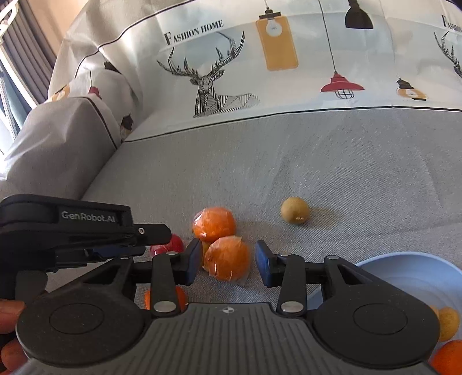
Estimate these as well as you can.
Question: Where along the depth axis is the deer-and-lamp print cover at column 260, row 72, counting from the camera? Use a full sentence. If something is missing from the image, reply "NOT_FOUND".
Answer: From where the picture was taken, the deer-and-lamp print cover at column 260, row 72 is about 36.2 centimetres away.

Question: From this photo, how wide is the yellow-brown fruit at column 295, row 210? Use a full sentence. If something is missing from the image, reply "NOT_FOUND".
Answer: The span of the yellow-brown fruit at column 295, row 210 from edge to edge is 2.9 centimetres.

